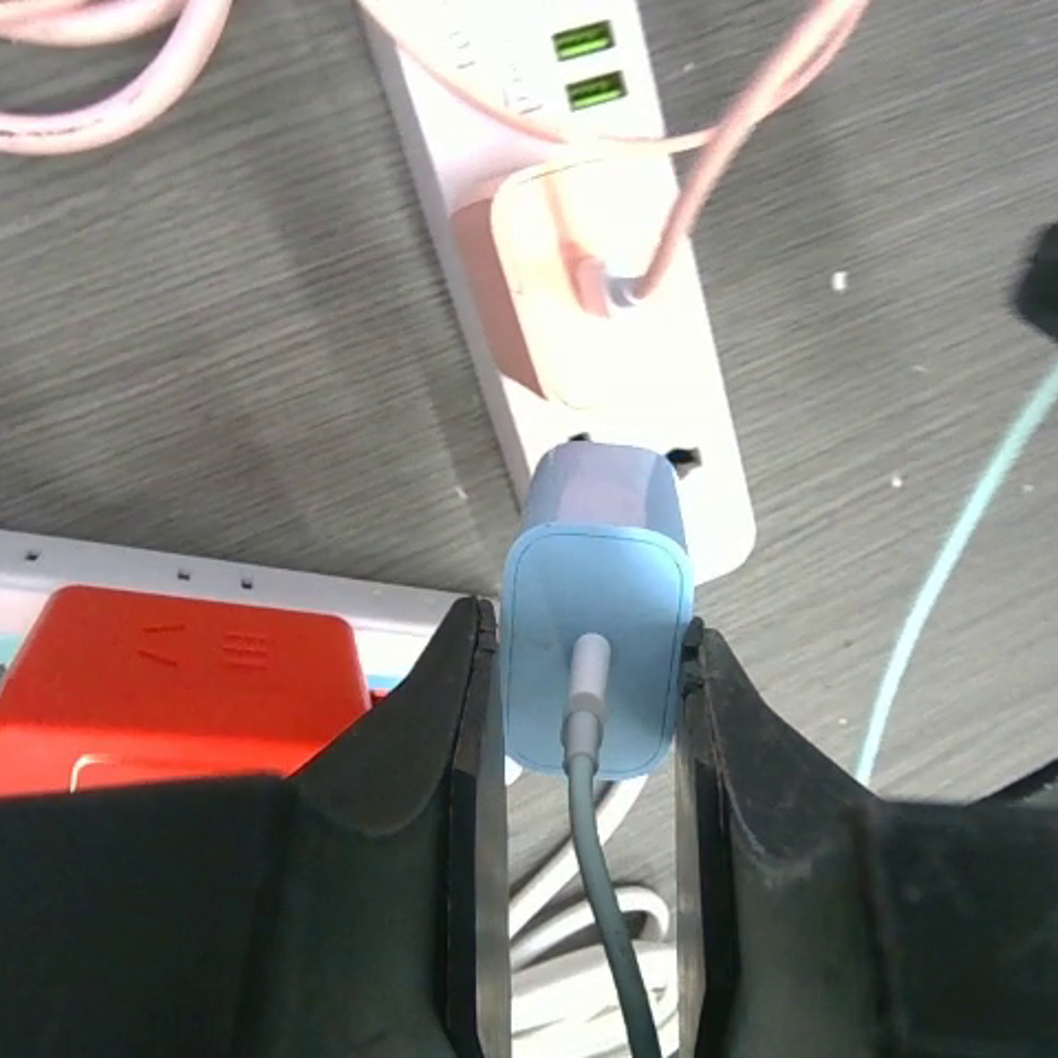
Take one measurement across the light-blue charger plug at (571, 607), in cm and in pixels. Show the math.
Real size ~ 2.7 cm
Edges: (503, 599), (689, 621)
Size in pixels = sqrt((689 - 503)**2 + (621 - 599)**2) = 187 px
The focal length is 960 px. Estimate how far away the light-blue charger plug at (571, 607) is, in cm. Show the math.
Distance = focal length * real size / size in pixels = 960 * 2.7 / 187 = 13.9 cm
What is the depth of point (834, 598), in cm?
28.6
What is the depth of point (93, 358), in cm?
20.2
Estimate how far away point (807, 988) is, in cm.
5.3
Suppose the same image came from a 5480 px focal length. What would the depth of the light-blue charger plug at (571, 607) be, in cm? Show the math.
Distance = focal length * real size / size in pixels = 5480 * 2.7 / 187 = 79.1 cm
